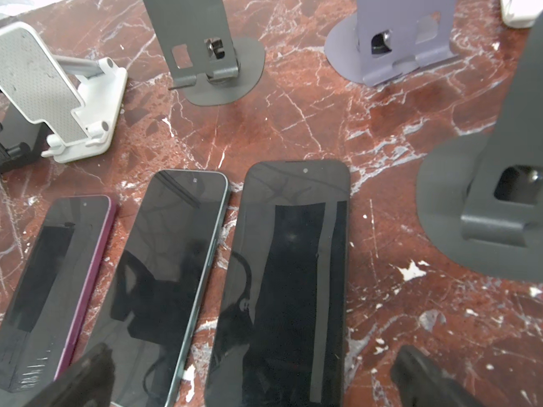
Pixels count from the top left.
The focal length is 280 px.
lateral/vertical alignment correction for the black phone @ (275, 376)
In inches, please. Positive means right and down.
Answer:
0.6, 2.2
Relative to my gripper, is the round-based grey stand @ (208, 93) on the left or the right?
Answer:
left
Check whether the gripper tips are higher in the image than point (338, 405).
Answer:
yes
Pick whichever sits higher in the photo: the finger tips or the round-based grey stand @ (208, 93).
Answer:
the round-based grey stand @ (208, 93)
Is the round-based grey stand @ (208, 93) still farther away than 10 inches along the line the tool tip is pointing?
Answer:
no
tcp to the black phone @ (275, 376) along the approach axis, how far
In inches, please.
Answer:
1.2
